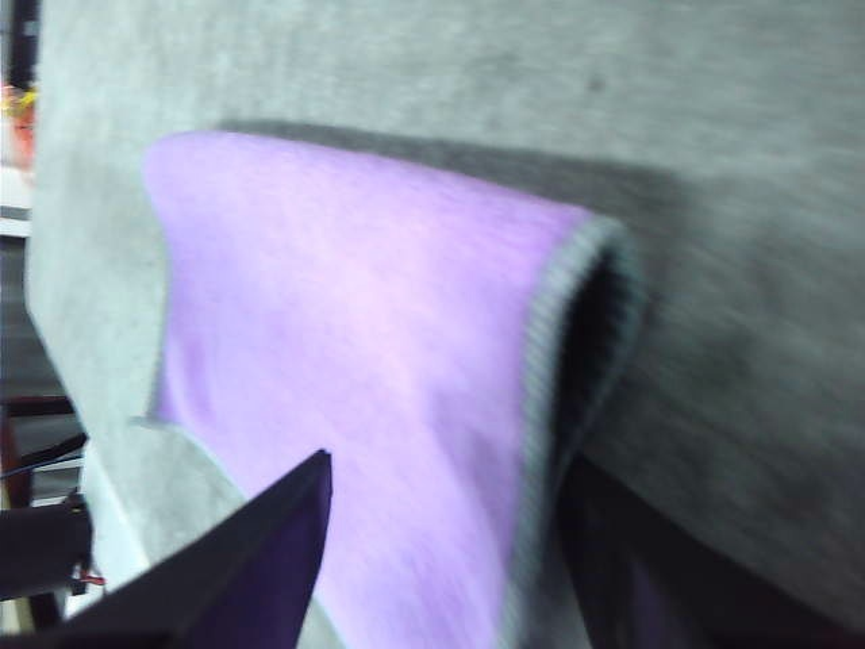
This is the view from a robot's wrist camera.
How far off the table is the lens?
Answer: The camera is at 102 mm.
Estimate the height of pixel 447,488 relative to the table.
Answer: It's 15 mm up.
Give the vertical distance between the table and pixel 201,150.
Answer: It's 25 mm up.
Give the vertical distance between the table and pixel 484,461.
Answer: Its height is 18 mm.
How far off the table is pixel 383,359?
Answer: It's 17 mm up.
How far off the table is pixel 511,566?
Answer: It's 16 mm up.
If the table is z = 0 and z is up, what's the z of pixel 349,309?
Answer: It's 18 mm up.
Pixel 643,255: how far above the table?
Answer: Its height is 0 mm.
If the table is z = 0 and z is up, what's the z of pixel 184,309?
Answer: It's 17 mm up.
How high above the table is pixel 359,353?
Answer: Its height is 16 mm.
